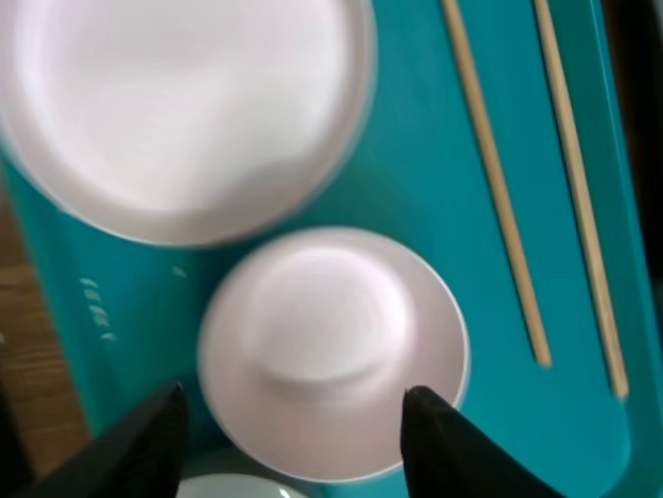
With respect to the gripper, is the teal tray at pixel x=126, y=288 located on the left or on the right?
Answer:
My answer: left.
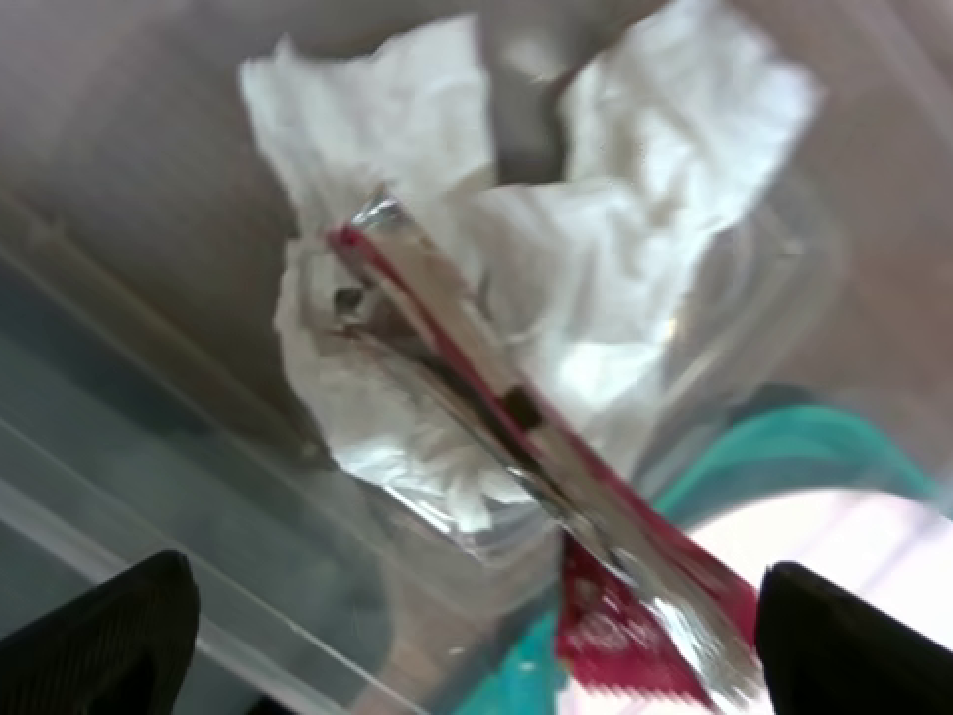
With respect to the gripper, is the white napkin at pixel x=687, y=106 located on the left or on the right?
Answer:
My answer: right.
